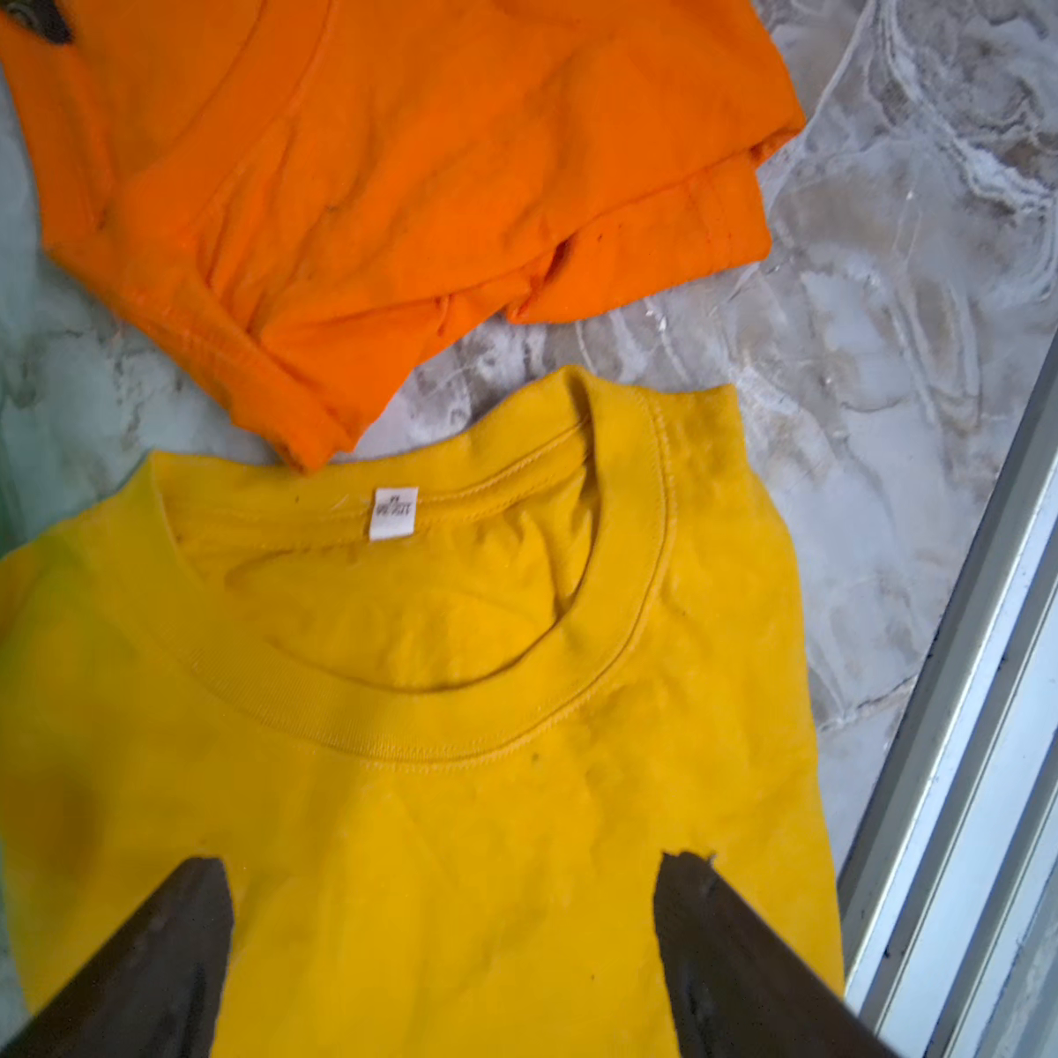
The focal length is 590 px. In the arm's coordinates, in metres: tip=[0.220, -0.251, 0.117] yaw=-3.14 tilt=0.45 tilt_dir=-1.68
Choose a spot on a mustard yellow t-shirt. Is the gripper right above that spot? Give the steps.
Mustard yellow t-shirt: at (435, 733)
Going straight down, the gripper lands at: (435, 709)
Error right in the image ≈ 0.000 m
Error up in the image ≈ -0.007 m
Image right, in the arm's axes = (cos(yaw), sin(yaw)) = (cos(-3.14), sin(-3.14)) = (-1.000, -0.002)
Image up, in the arm's axes = (-sin(yaw), cos(yaw)) = (0.002, -1.000)
Move = error right × image right + error up × image up = 0.000 × (-1.000, -0.002) + (-0.007) × (0.002, -1.000) = (0.000, 0.007) m
Goal = tip + move = (0.220, -0.251) + (0.000, 0.007) = (0.220, -0.244) m
Length of the move = √(0.000² + 0.007²) = 0.007 m
Lined up (within 0.02 m)? 0.007 < 0.02, so yes
